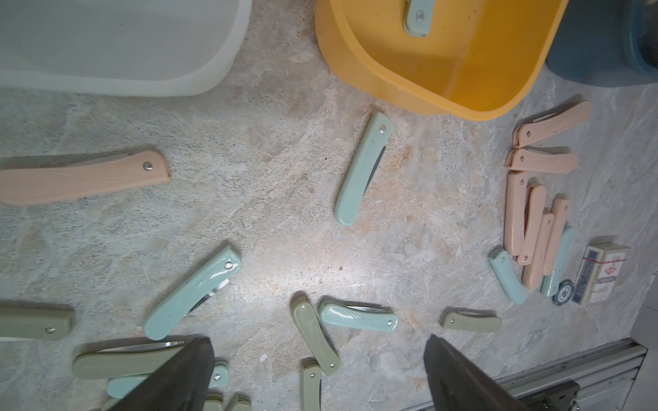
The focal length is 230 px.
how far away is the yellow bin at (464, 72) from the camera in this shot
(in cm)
Roughly 21.0 cm
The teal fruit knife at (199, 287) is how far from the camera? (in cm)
Roughly 19.2 cm
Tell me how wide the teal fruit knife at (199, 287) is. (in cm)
Roughly 2.2 cm
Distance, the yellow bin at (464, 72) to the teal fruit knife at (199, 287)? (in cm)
Roughly 29.3 cm
